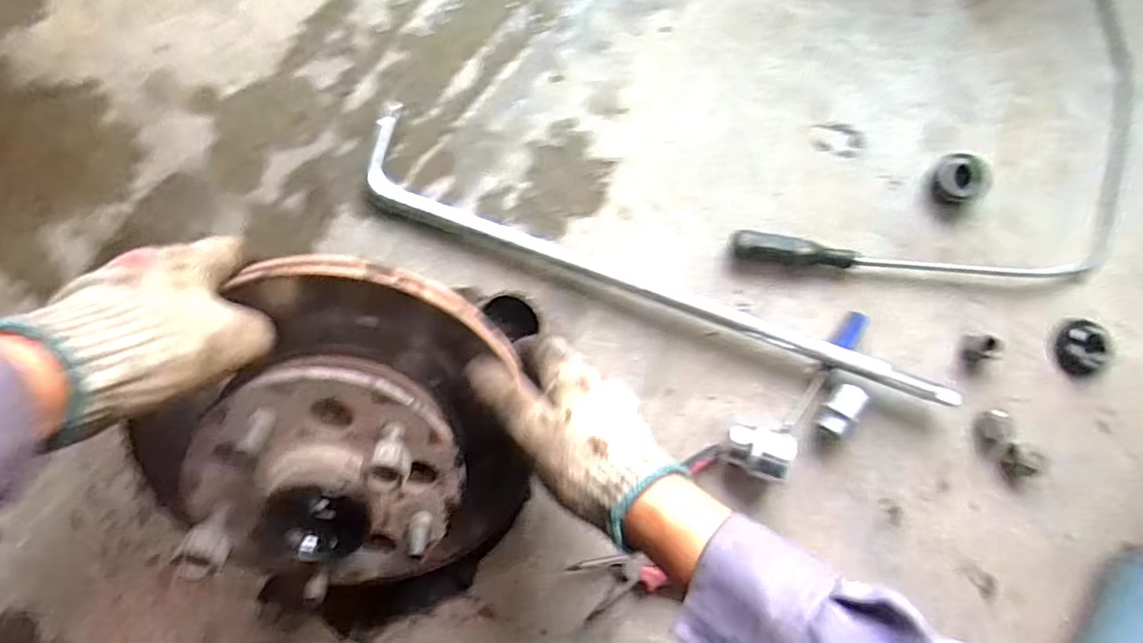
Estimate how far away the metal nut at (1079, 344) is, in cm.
50.6
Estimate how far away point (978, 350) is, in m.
0.490
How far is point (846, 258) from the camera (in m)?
0.499
